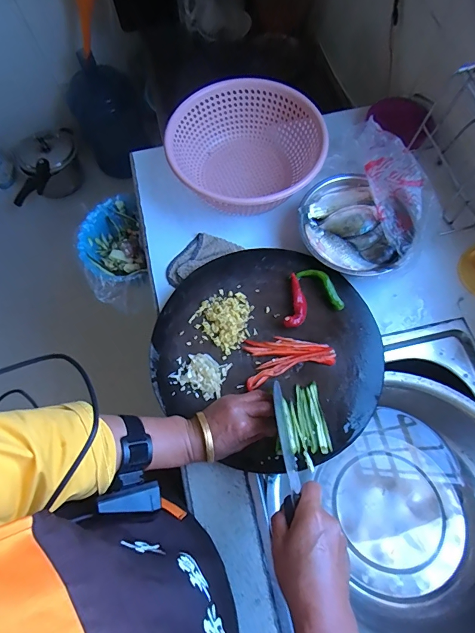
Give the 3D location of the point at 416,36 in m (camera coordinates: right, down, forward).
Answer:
(0.346, -0.541, 0.718)

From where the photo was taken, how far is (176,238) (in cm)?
66.1

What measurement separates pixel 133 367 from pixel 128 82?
129.0 centimetres

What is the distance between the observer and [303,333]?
1.843 ft

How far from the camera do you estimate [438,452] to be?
60.3 cm

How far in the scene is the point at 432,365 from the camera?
1.961 feet

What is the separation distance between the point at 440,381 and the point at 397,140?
39.6 cm

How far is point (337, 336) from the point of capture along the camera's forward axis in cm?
55.7

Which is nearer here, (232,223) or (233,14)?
(232,223)

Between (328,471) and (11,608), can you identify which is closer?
(11,608)

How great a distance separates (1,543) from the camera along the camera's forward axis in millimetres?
200

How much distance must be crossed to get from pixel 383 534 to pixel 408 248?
436 millimetres

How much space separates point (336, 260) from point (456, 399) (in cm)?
28.0

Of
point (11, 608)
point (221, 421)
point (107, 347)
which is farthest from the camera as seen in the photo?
point (107, 347)

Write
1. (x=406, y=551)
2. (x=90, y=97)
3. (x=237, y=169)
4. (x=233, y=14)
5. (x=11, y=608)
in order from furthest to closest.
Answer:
(x=90, y=97)
(x=233, y=14)
(x=237, y=169)
(x=406, y=551)
(x=11, y=608)

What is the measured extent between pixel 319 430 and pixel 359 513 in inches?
7.44

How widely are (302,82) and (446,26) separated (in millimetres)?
445

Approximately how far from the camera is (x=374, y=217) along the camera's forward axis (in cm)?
59.7

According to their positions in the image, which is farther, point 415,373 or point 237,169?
point 237,169

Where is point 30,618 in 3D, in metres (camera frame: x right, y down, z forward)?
(-0.103, 0.149, 0.184)

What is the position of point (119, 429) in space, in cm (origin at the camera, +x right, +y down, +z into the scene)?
(-12.9, 12.4, 40.8)

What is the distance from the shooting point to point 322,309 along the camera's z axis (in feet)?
1.880

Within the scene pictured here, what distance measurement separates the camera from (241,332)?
1.821 ft
